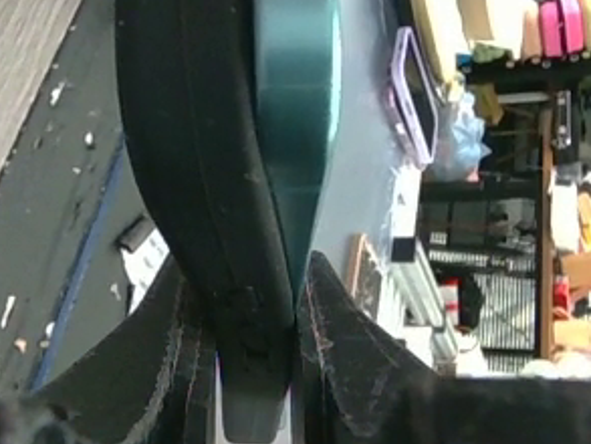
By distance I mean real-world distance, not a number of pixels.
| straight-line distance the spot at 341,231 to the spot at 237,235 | 0.599 metres |
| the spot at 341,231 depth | 0.680 metres |
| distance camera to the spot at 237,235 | 0.083 metres |
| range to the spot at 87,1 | 0.353 metres |
